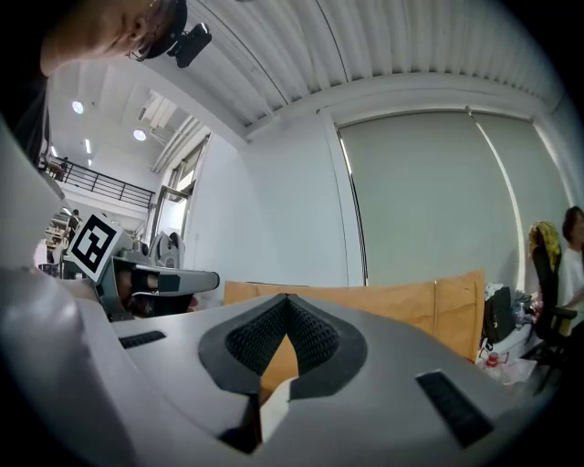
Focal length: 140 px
Relative to the camera, the spot at [322, 159] is deeper than the spot at [328, 290] by 0.269 m.
The distance between the lens and the spot at [411, 152] is 0.858 m.
Comparing the spot at [403, 158] with the spot at [326, 295], the object at greater depth is the spot at [403, 158].
Between the spot at [198, 176] and the spot at [255, 246], the one that lies farther from the camera is the spot at [198, 176].
